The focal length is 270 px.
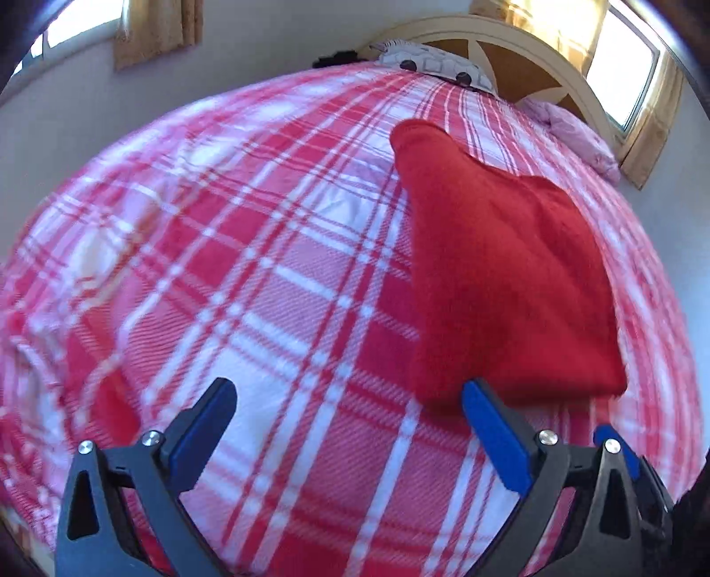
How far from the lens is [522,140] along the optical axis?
51.3 centimetres

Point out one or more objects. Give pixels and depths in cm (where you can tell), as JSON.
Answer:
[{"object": "curved wooden headboard", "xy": [524, 49]}, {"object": "folded red knitted garment", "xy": [502, 275], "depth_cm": 12.6}]

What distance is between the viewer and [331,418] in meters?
0.124

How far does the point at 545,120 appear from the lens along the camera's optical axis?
817mm

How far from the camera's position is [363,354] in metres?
0.145

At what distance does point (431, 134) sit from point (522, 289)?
0.575ft

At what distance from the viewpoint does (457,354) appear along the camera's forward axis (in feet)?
0.393

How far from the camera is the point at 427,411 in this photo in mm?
131

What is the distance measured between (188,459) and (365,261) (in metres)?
0.152

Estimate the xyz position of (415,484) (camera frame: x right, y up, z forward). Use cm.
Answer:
(3.4, -9.1, 11.1)

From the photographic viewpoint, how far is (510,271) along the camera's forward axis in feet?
0.422

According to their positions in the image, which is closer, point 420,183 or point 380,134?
point 420,183

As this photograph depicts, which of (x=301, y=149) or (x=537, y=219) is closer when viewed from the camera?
(x=537, y=219)

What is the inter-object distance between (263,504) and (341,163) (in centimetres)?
27.9

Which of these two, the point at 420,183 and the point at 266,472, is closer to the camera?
the point at 266,472

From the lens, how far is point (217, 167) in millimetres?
213

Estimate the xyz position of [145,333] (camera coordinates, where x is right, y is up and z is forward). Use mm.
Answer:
(-118, -18, 126)

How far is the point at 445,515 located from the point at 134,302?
219 millimetres
